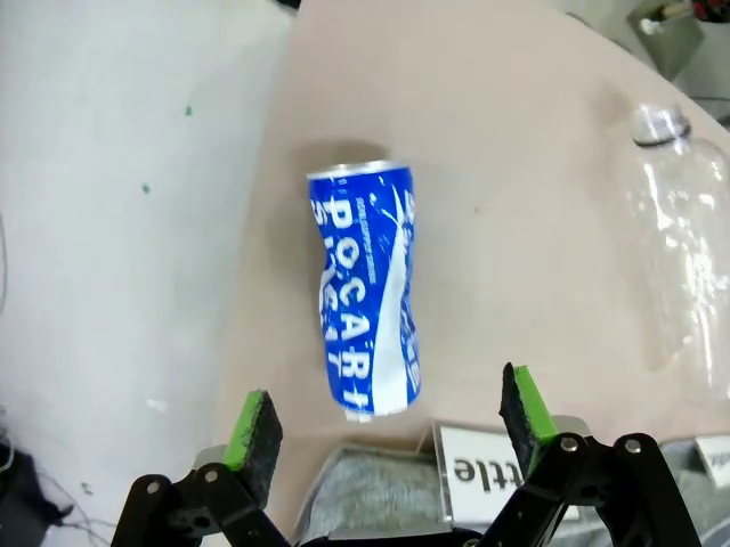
Question: What's the blue can near (365, 291)'s width (cm)? Answer in a sentence.
Answer: Measured across, the blue can near (365, 291) comes to 4.7 cm.

Question: Tell me how far into the scene the Bottle card near (470, 459) sits, measured from the camera. Give it in cm. Answer in a sentence.
Answer: The Bottle card near (470, 459) is at a depth of 26.7 cm.

